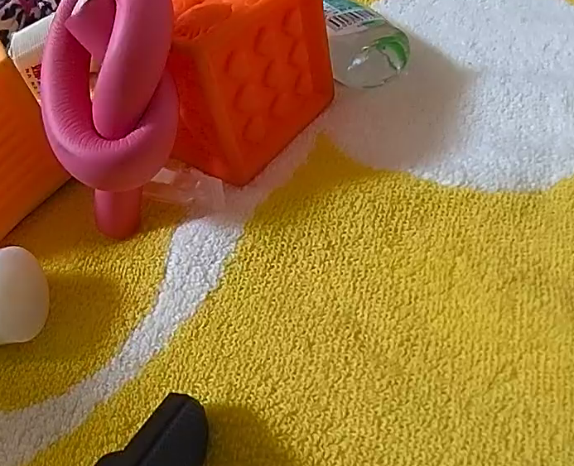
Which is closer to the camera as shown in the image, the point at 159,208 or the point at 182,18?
the point at 182,18

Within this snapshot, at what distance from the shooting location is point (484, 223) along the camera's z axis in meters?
0.131

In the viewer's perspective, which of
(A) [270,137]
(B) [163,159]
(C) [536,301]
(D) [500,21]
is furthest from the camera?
(D) [500,21]

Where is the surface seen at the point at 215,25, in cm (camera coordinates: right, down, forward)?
(-2.2, -5.7, 13.3)

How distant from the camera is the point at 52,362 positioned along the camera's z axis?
133 millimetres

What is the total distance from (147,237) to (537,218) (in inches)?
4.52

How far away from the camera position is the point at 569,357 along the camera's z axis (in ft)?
0.334

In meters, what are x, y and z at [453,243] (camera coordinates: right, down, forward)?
(0.044, 0.003, 0.129)

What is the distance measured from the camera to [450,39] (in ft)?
0.625

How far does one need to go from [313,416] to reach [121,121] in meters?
0.087

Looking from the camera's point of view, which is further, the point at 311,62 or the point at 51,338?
the point at 311,62

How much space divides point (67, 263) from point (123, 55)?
6.9cm

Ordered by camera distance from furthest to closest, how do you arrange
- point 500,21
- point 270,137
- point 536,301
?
point 500,21
point 270,137
point 536,301

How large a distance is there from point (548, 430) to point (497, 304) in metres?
0.034

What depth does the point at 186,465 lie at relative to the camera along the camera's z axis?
97mm

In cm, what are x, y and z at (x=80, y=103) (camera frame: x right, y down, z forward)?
(-6.1, -3.6, 13.5)

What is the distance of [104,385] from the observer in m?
0.126

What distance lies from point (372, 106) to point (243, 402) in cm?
10.7

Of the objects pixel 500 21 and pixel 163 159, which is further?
pixel 500 21

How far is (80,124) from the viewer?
132mm

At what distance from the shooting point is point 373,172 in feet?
0.493

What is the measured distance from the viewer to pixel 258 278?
0.443ft

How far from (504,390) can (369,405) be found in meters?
0.031
